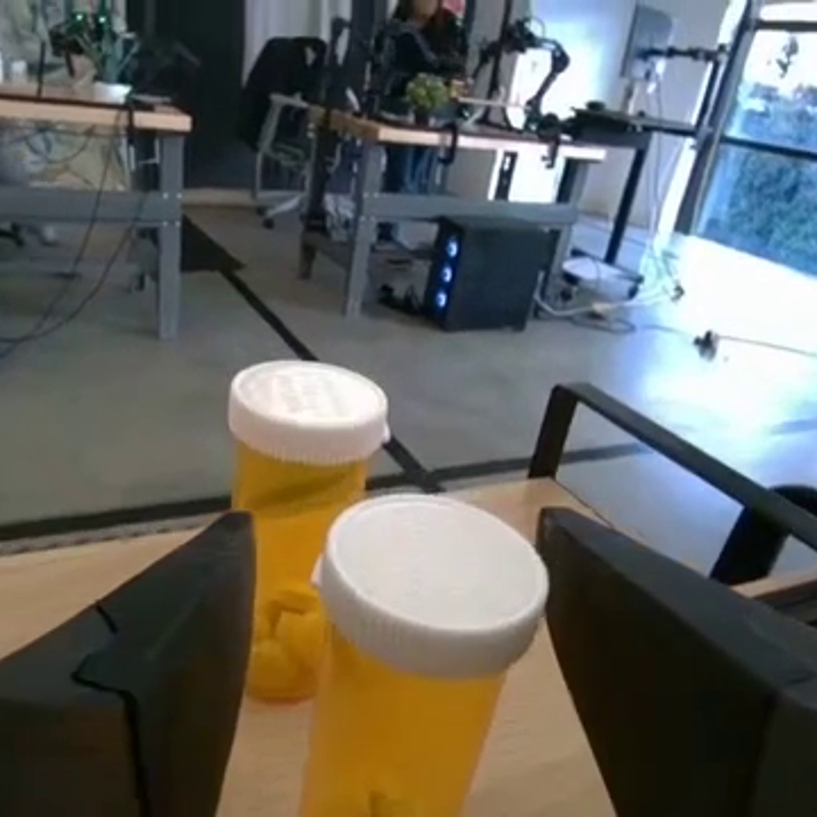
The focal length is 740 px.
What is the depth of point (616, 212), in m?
4.527
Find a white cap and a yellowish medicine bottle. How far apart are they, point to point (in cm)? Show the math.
White cap: pixel (434, 577), depth ≈ 8.4 cm
Yellowish medicine bottle: pixel (307, 409), depth ≈ 11.8 cm
Difference across the image ≈ 2.5 cm
Depth difference = 11.8 - 8.4 = 3.4 cm
Straight-line distance = √(difference across the image² + depth difference²) = √(2.5² + 3.4²) = 4.2 cm
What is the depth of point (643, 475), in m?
2.352
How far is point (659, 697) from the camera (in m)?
0.073
